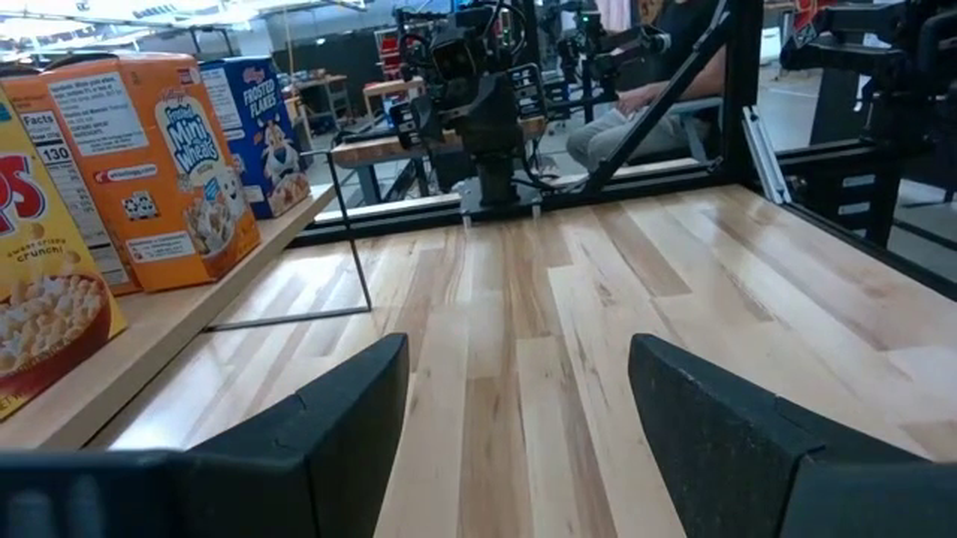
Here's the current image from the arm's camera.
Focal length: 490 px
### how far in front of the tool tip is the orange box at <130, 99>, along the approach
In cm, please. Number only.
15.4

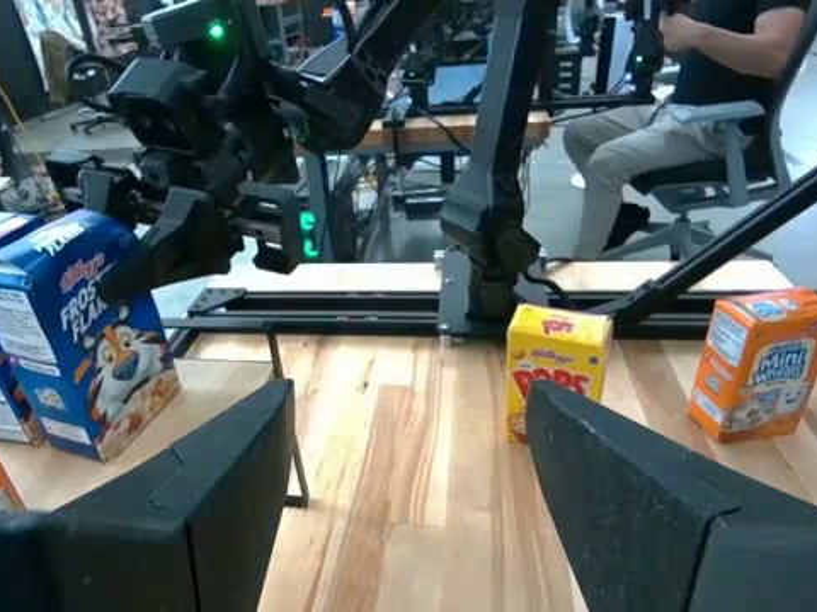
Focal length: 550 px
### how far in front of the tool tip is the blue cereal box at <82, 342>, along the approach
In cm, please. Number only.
16.8

